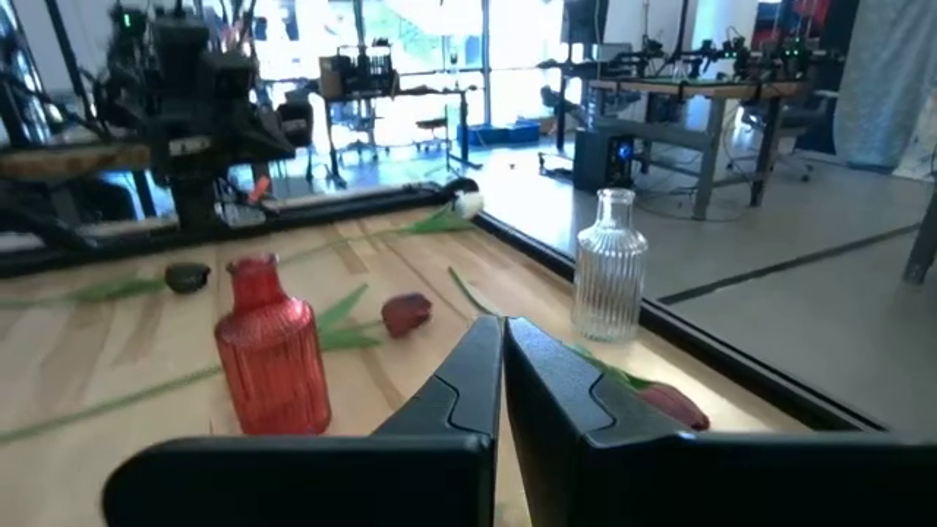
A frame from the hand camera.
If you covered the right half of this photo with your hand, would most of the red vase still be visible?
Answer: yes
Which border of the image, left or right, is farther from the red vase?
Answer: right
